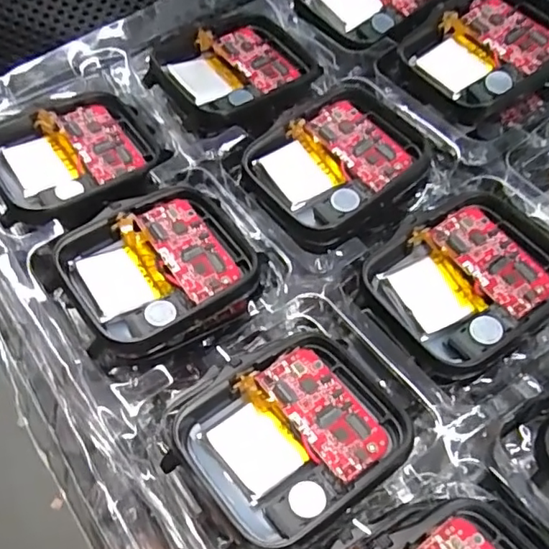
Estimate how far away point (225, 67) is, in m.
0.168
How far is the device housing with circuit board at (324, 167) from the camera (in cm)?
15.2
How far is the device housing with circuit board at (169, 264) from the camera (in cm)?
13.8
